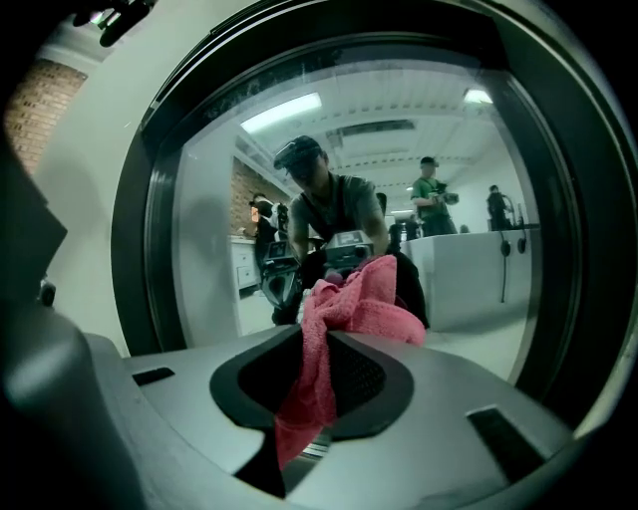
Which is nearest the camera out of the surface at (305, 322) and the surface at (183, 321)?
surface at (305, 322)
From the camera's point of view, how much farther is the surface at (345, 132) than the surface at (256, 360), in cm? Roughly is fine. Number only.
222
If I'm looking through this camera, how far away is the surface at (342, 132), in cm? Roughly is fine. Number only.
229
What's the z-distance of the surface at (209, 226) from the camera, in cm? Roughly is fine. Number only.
52
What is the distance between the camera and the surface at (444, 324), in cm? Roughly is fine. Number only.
66
